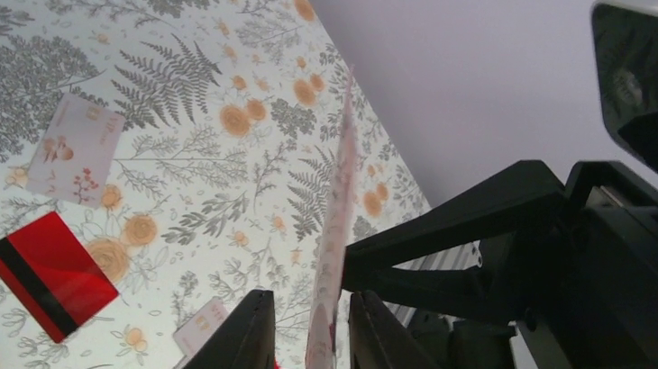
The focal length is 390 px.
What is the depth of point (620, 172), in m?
0.127
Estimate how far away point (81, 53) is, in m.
0.363
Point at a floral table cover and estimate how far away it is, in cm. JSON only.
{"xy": [181, 38], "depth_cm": 45.1}
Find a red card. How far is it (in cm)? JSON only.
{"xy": [48, 270], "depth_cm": 28.9}
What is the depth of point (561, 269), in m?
0.135
